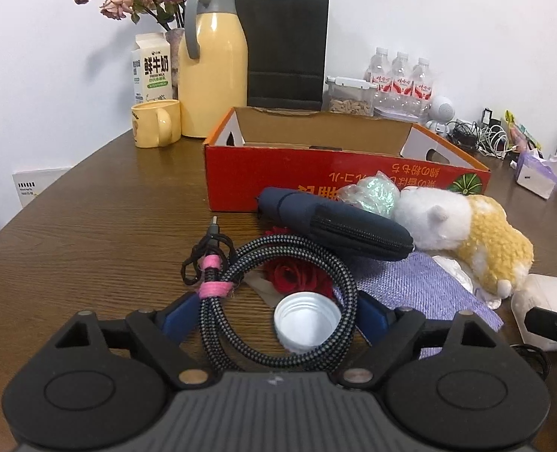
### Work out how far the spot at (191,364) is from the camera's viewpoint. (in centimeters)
The depth is 6.5 cm.

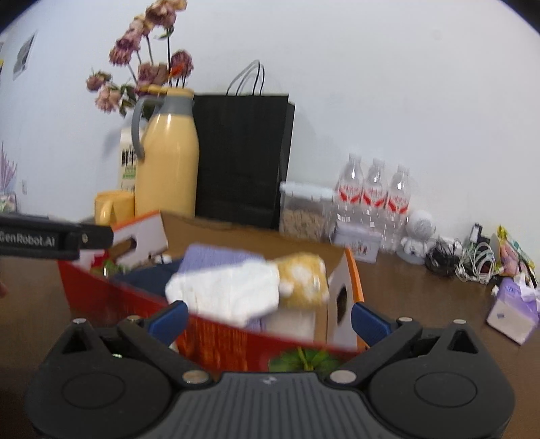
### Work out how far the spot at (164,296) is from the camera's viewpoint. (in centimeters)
The depth is 22.9 cm.

